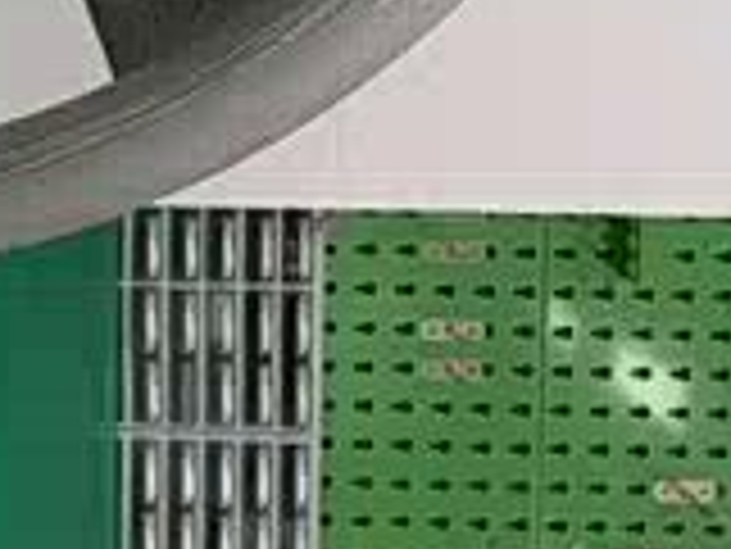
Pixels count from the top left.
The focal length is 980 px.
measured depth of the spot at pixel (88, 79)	0.35 m
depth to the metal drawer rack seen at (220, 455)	1.10 m
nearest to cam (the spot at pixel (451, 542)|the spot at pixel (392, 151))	the spot at pixel (392, 151)
